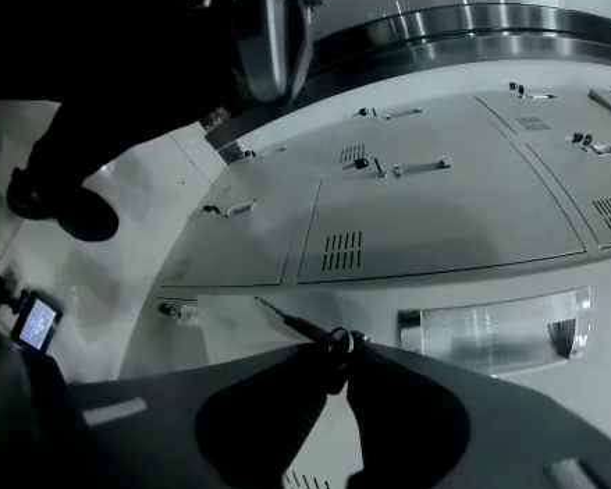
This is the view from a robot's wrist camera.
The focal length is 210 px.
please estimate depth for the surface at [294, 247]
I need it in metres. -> 0.370
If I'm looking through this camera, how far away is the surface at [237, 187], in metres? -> 0.643
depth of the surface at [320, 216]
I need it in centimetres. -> 38.5
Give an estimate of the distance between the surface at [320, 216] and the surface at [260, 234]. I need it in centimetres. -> 13.4
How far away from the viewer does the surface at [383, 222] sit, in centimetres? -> 31.0
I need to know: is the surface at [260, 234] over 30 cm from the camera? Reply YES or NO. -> YES
